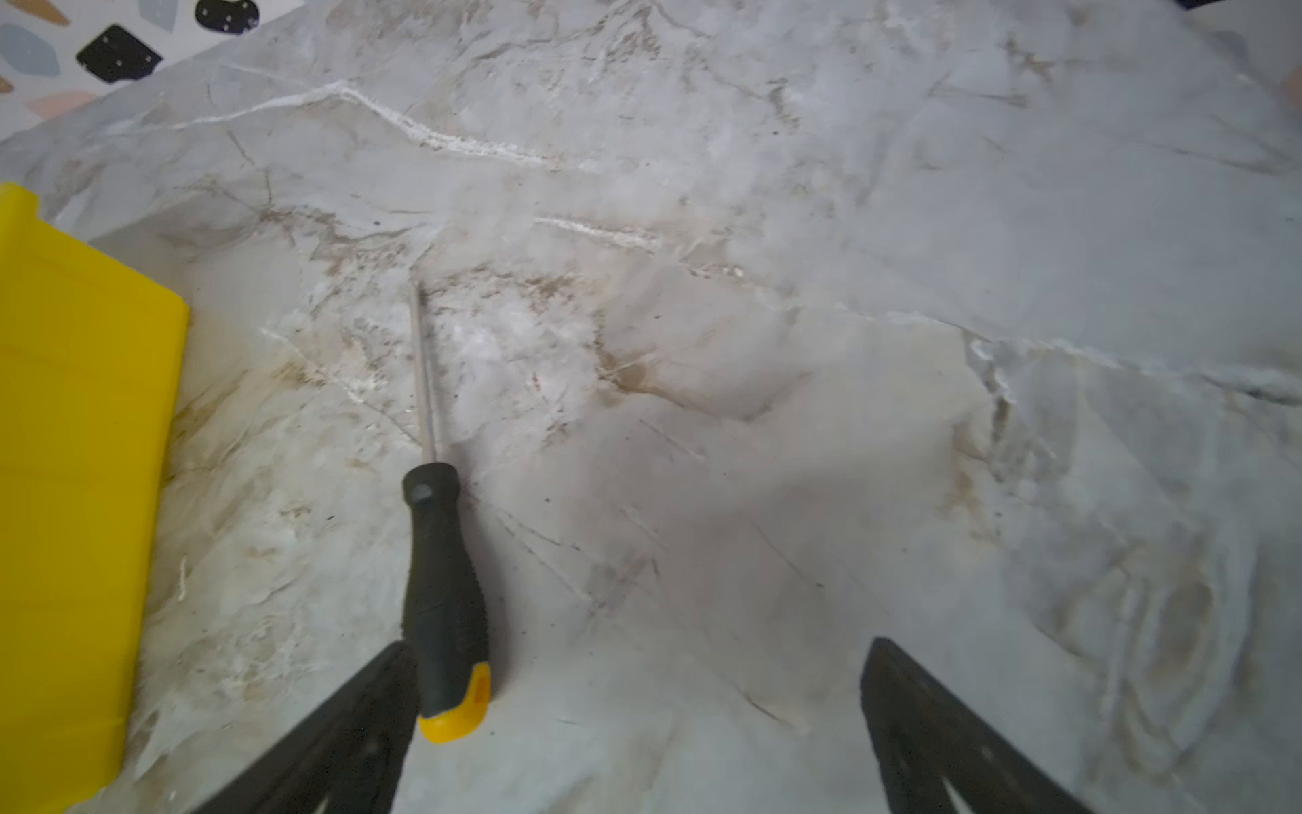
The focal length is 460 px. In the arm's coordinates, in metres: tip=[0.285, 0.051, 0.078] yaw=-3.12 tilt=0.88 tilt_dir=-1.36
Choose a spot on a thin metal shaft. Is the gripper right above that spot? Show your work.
Thin metal shaft: pixel (418, 306)
Going straight down, the gripper lands at: (682, 639)
Offset right in the image: about -0.123 m
Offset up in the image: about 0.139 m
Image right, in the arm's axes = (cos(yaw), sin(yaw)) = (cos(-3.12), sin(-3.12)) = (-1.000, -0.022)
Image up, in the arm's axes = (-sin(yaw), cos(yaw)) = (0.022, -1.000)
Move = offset right * image right + offset up * image up = -0.123 * (-1.000, -0.022) + 0.139 * (0.022, -1.000) = (0.126, -0.136) m
Goal = tip + move = (0.285, 0.051) + (0.126, -0.136) = (0.411, -0.085) m
Length of the move = sqrt(0.126^2 + (-0.136)^2) = 0.185 m
Lined up (within 0.02 m)? 0.185 >= 0.02, so no
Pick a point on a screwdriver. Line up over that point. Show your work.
Screwdriver: pixel (445, 623)
Going straight down, the gripper lands at: (682, 639)
Offset right in the image: about -0.076 m
Offset up in the image: about 0.007 m
Image right, in the arm's axes = (cos(yaw), sin(yaw)) = (cos(-3.12), sin(-3.12)) = (-1.000, -0.022)
Image up, in the arm's axes = (-sin(yaw), cos(yaw)) = (0.022, -1.000)
Move = offset right * image right + offset up * image up = -0.076 * (-1.000, -0.022) + 0.007 * (0.022, -1.000) = (0.076, -0.005) m
Goal = tip + move = (0.285, 0.051) + (0.076, -0.005) = (0.361, 0.046) m
Length of the move = sqrt(0.076^2 + (-0.005)^2) = 0.076 m
Already lined up (within 0.02 m)? 0.076 >= 0.02, so no
